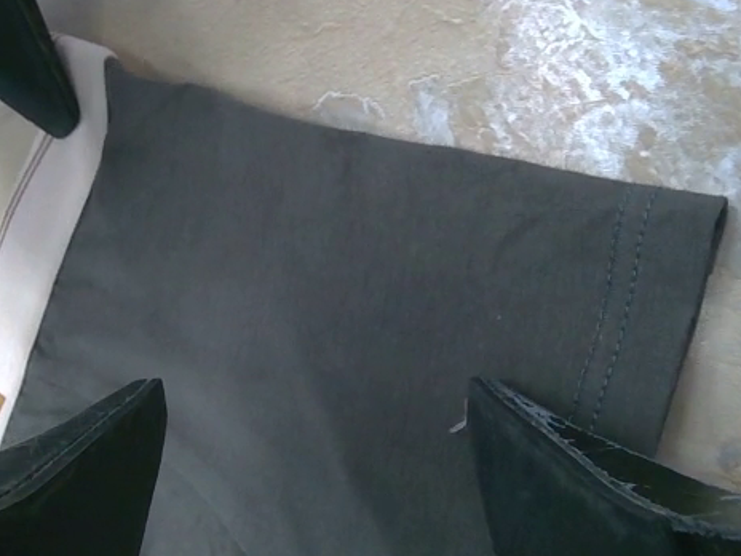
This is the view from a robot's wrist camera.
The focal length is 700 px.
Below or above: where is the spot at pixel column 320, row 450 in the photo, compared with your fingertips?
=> below
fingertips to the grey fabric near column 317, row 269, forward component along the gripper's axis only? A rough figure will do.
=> about 0.04 m
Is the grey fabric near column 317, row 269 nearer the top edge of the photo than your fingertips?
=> yes
